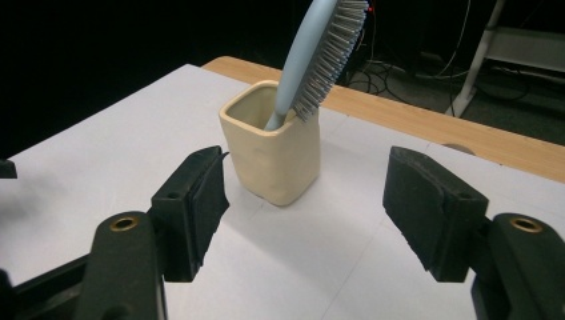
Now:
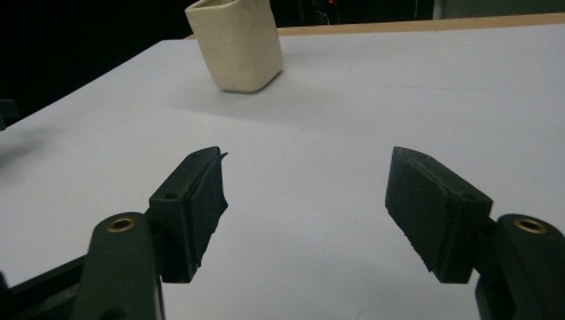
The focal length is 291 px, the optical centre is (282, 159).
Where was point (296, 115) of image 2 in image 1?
[328, 269]
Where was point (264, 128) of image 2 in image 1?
[289, 280]
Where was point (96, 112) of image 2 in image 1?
[103, 171]
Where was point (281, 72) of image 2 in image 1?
[317, 179]
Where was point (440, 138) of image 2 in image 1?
out of view
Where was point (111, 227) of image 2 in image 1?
on the gripper
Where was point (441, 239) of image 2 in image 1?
on the gripper
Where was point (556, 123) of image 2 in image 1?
out of view
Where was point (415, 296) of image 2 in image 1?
out of view
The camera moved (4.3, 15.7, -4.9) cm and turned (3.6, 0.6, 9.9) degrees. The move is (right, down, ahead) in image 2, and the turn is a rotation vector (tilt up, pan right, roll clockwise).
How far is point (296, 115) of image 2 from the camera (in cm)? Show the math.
Same point in image 1: (328, 269)
Lens distortion: small
Corrected for the turn = (328, 269) rotated by (-3.6, -0.6, -9.9) degrees = (346, 280)
Parallax in y = 280 − 115 = 165 px
Pixels from centre = 280 − 159 = 121 px
Depth = (focal length × move down − pixels from centre × move ahead) ÷ parallax = (291 × 15.7 − 121 × (-4.9)) ÷ 165 = (4568.7 − (-592.9)) ÷ 165 = 5161.6 ÷ 165 = 31.3 cm
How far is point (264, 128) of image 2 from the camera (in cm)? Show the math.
Same point in image 1: (289, 280)
Lens distortion: small
Corrected for the turn = (289, 280) rotated by (-3.6, -0.6, -9.9) degrees = (309, 299)
Parallax in y = 299 − 128 = 171 px
Pixels from centre = 299 − 159 = 140 px
Depth = (focal length × move down − pixels from centre × move ahead) ÷ parallax = (291 × 15.7 − 140 × (-4.9)) ÷ 171 = (4568.7 − (-686)) ÷ 171 = 5254.7 ÷ 171 = 30.7 cm
